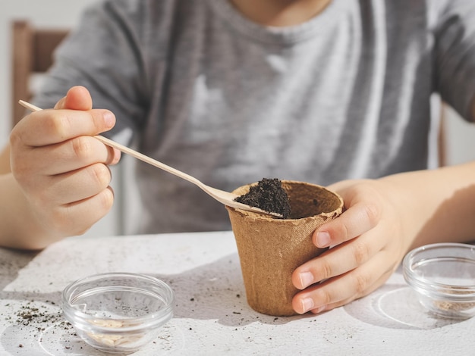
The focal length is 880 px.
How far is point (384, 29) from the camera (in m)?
0.72
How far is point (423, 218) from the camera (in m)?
0.56
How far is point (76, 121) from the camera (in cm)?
48.3
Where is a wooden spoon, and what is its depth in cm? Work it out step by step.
Pixel: (192, 179)
Edges: (19, 102), (281, 216)
Size in pixels = sqrt((281 - 19)**2 + (216 - 102)**2) = 286 px
Real size ~ 16.3 cm
Distance = focal length * real size / size in pixels = 880 * 16.3 / 286 = 50.2 cm
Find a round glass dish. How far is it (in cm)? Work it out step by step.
Pixel: (117, 310)
Edges: (63, 310), (172, 309)
Size in pixels = sqrt((172 - 63)**2 + (310 - 309)**2) = 109 px
Real size ~ 6.0 cm
Distance = focal length * real size / size in pixels = 880 * 6.0 / 109 = 48.4 cm
